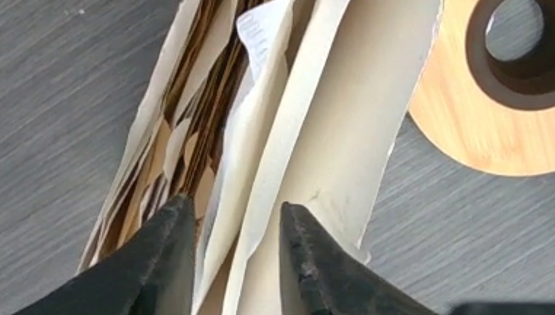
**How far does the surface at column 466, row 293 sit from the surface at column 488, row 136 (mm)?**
About 96 mm.

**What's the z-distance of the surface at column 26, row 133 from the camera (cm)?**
The camera is 27.7 cm from the surface at column 26, row 133.

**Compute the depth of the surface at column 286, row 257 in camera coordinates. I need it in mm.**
I'd estimate 122 mm.

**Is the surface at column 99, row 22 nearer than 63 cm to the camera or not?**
yes

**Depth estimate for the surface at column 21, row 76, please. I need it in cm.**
About 26.8 cm.

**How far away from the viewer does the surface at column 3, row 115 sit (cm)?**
Close to 27.3 cm.

